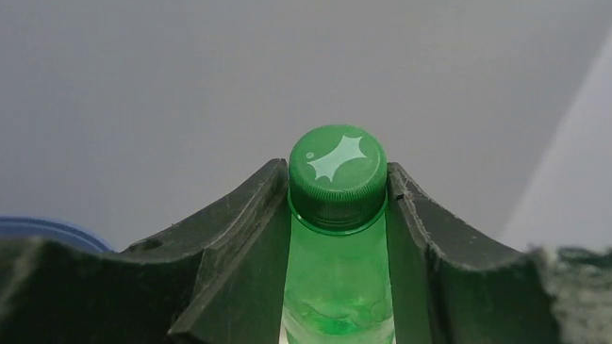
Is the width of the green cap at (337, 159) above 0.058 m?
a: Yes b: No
b: No
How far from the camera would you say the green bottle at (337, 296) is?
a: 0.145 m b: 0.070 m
a: 0.145 m
